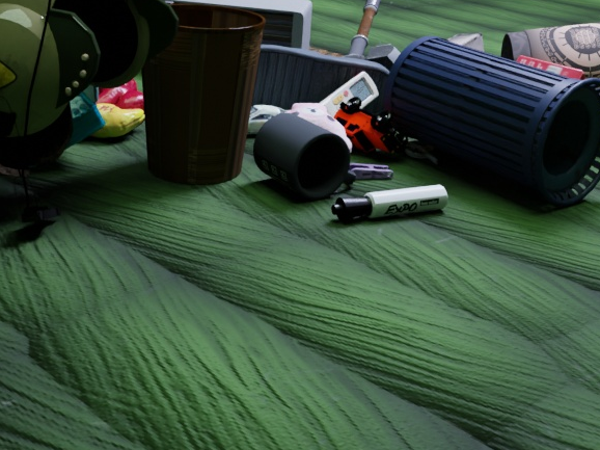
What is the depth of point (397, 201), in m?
0.932
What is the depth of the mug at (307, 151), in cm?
100.1
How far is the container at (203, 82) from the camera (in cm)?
100.8
